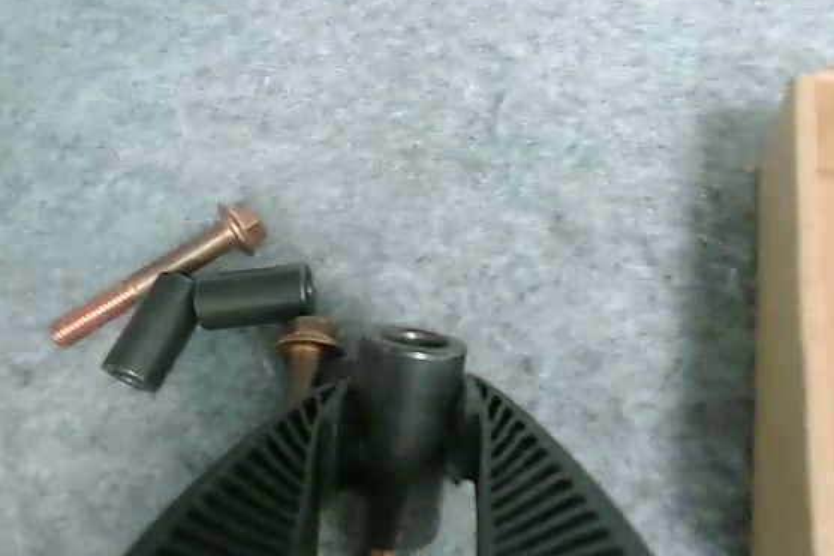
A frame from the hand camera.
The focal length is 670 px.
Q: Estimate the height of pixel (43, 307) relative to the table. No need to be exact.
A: 0 cm
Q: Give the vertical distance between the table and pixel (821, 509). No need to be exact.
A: 4 cm
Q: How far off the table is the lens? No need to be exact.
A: 18 cm
